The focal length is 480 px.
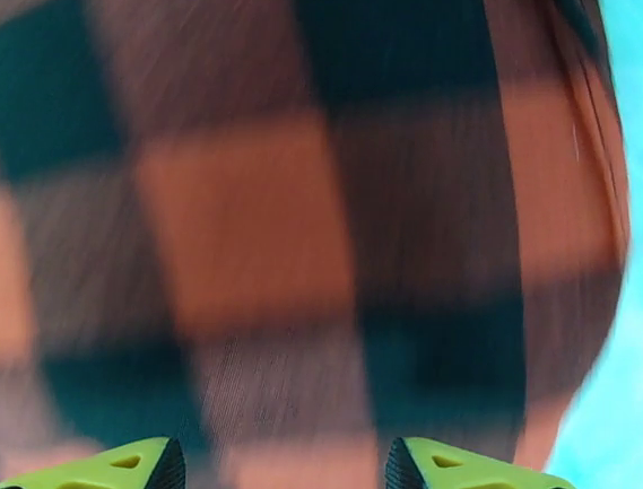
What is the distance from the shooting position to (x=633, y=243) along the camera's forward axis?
0.105 meters

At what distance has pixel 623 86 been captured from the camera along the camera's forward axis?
9.2cm

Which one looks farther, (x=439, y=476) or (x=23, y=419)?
(x=23, y=419)

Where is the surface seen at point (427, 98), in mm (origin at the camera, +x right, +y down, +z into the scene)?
(22, -29, 93)

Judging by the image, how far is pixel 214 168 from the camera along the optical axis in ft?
0.314

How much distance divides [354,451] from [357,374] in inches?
1.03

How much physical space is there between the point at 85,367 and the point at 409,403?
84 millimetres

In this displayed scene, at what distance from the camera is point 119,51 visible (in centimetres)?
8.7

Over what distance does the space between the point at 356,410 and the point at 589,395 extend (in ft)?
0.237

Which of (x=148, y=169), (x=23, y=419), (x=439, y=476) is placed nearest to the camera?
(x=439, y=476)

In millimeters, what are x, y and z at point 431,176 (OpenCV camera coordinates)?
(23, -14, 98)

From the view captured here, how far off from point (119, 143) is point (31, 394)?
0.264 ft

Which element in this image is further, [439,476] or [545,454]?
[545,454]

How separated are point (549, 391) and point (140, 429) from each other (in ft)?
0.374

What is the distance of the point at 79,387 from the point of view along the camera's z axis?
113mm

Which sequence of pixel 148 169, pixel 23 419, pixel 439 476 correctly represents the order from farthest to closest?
pixel 23 419, pixel 148 169, pixel 439 476

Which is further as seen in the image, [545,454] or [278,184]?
[545,454]

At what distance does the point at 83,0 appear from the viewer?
83mm

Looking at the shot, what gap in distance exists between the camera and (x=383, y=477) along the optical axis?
0.124 meters

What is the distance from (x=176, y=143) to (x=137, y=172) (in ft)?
0.036

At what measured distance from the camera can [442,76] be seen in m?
0.091

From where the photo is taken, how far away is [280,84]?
91 mm

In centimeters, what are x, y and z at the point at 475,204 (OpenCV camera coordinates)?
(3.4, -0.8, 10.0)
